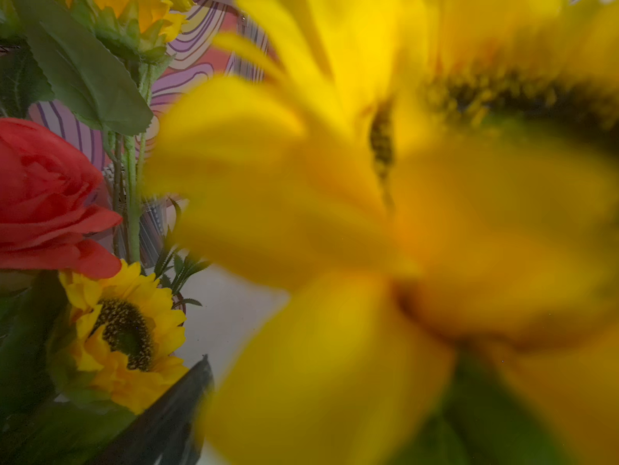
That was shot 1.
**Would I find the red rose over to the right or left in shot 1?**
left

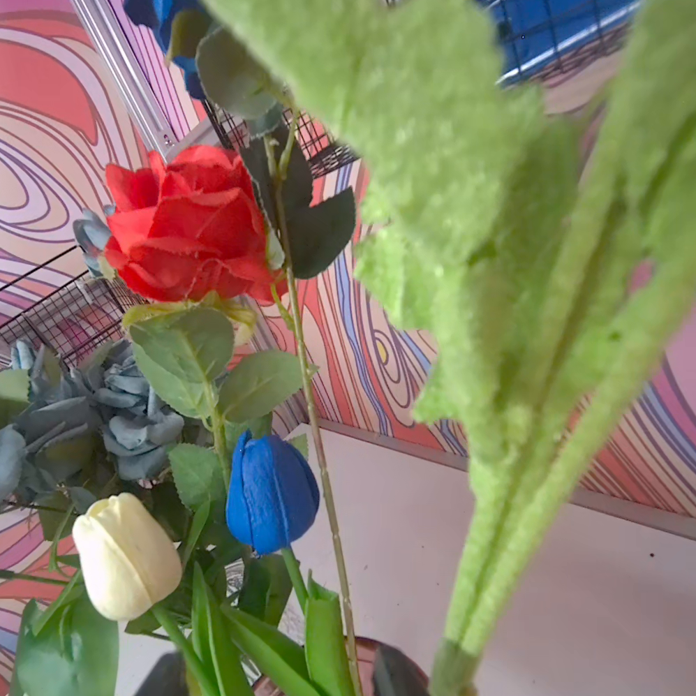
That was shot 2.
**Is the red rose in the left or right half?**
left

